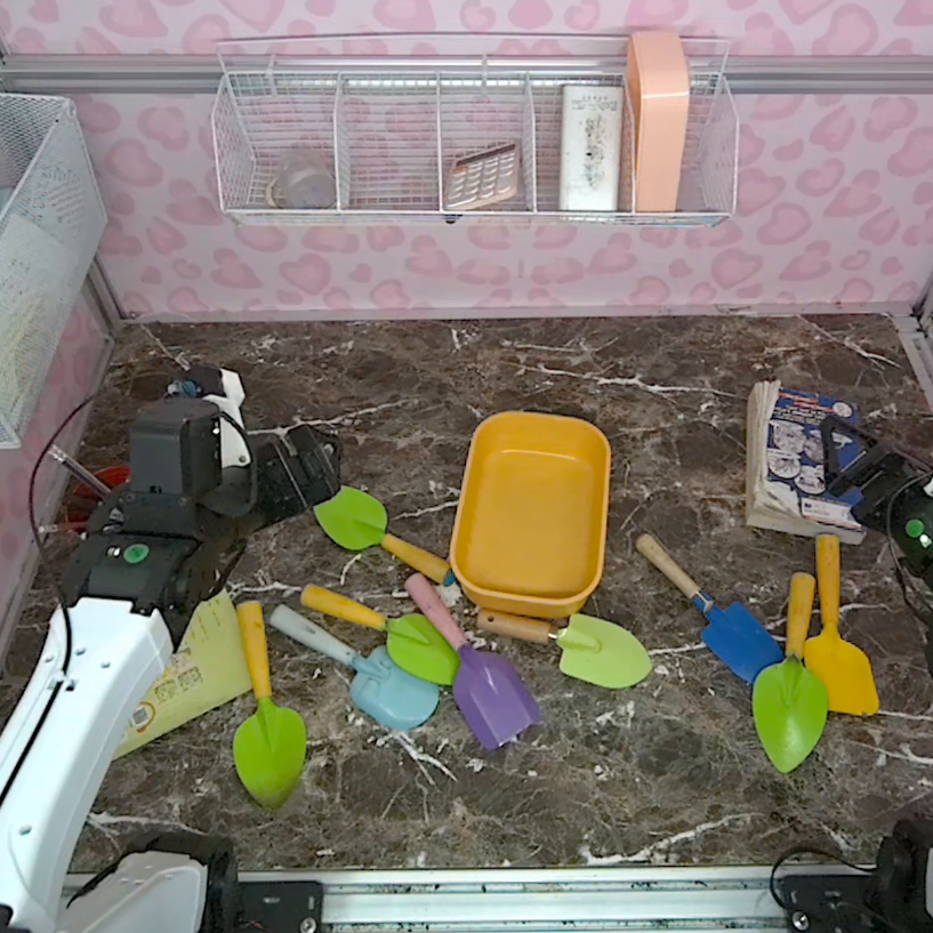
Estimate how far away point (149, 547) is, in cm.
56.0
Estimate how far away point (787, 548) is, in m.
0.99
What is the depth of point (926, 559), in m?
0.71
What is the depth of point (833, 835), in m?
0.80
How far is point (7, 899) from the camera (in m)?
0.40
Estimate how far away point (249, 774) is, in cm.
83.9
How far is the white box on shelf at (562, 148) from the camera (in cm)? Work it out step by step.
True size ~ 13.8 cm
Edges: (561, 211), (562, 85)
Size in pixels = sqrt((562 - 561)**2 + (211 - 85)**2) = 126 px
Focal length ~ 850 px
Depth = focal length * true size / size in pixels = 850 * 13.8 / 126 = 93.1 cm
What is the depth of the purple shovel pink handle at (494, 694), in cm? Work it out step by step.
True size ~ 9.5 cm
Edges: (472, 650), (516, 738)
Size in pixels = sqrt((516 - 472)**2 + (738 - 650)**2) = 98 px
Depth = focal length * true size / size in pixels = 850 * 9.5 / 98 = 82.4 cm
